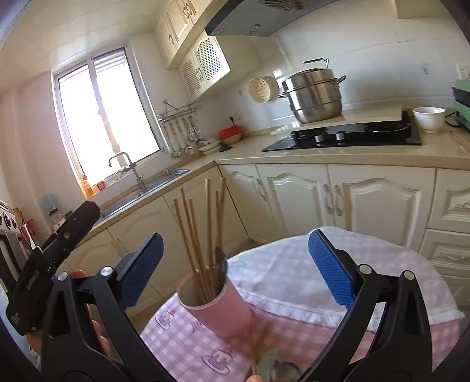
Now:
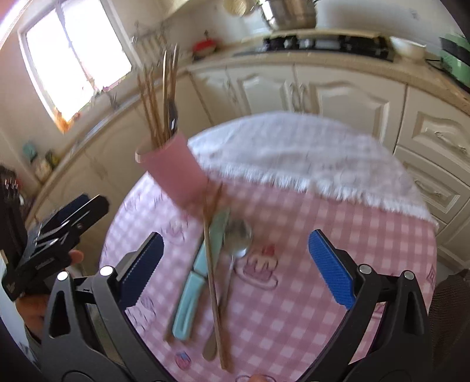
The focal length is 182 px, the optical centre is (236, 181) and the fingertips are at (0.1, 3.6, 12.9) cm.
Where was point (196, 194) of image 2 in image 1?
[241, 330]
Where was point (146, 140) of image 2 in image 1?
[187, 276]
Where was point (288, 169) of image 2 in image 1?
[335, 307]
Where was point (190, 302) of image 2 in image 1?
out of view
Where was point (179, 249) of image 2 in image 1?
[223, 378]
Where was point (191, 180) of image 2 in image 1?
[238, 322]
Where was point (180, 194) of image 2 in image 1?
[224, 331]
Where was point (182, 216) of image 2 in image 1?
[226, 349]
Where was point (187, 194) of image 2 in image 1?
[231, 331]
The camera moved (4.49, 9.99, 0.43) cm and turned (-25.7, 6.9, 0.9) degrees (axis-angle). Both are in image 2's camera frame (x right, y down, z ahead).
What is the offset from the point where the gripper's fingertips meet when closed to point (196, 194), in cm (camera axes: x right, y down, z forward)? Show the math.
Same point in image 1: (241, 330)
Lens distortion: too large to triangulate
Depth by eye ≈ 29.3 cm
Right of the camera ≈ -6.6 cm
Down from the camera ≈ 2.1 cm
From the fingertips = (right, down, depth) - fingertips = (-6.6, 2.1, 29.3) - (0.1, 3.6, 12.9) = (-6.7, -1.5, 16.4) cm
Between the fingers? no
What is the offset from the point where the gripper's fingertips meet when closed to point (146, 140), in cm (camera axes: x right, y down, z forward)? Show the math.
Same point in image 1: (187, 276)
Lens distortion: too large to triangulate
Depth by eye ≈ 27.2 cm
Right of the camera ≈ -15.2 cm
Down from the camera ≈ -6.8 cm
From the fingertips = (right, down, depth) - fingertips = (-15.2, -6.8, 27.2) - (0.1, 3.6, 12.9) = (-15.3, -10.4, 14.3) cm
Between the fingers? no
